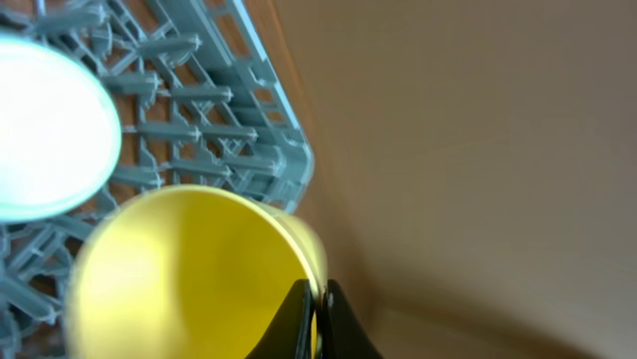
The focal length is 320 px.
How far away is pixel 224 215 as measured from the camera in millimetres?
124

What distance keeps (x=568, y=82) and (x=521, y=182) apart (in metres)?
0.186

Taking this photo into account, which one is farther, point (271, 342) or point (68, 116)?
point (68, 116)

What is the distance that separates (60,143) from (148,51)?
0.156m

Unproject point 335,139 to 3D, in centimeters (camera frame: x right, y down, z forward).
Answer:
(3.2, -7.9, 62.1)

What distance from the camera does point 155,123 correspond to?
30.9 cm

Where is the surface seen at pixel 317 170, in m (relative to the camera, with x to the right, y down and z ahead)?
(-0.005, -0.021, 0.651)

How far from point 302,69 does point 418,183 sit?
11.91 inches

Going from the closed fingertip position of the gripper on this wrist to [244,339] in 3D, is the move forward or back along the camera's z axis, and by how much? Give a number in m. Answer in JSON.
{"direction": "forward", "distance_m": 0.032}

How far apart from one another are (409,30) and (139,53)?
1.011ft

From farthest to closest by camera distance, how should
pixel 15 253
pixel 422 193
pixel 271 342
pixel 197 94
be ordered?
pixel 422 193
pixel 197 94
pixel 15 253
pixel 271 342

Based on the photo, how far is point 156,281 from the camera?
0.122m

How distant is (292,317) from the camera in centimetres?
6.9

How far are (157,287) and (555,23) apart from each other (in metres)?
0.428

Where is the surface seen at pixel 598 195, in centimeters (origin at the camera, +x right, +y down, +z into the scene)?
(41.3, 2.3, 47.3)

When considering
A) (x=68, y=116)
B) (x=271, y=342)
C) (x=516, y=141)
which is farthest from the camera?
(x=516, y=141)

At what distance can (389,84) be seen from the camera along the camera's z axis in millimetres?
475

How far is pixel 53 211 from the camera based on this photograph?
190 mm

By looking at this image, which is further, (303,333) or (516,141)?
(516,141)

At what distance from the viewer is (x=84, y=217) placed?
26.7 cm

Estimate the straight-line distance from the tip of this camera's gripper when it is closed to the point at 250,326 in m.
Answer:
0.050

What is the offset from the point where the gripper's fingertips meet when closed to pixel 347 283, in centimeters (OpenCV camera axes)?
(7.8, 24.5, 77.6)

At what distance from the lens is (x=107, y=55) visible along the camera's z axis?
0.282 meters

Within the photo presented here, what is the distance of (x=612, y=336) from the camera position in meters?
0.728

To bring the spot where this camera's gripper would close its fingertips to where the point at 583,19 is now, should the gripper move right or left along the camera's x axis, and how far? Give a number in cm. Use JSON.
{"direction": "right", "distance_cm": 26.9}

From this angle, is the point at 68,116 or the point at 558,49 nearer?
the point at 68,116

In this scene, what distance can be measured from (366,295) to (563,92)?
2.676 ft
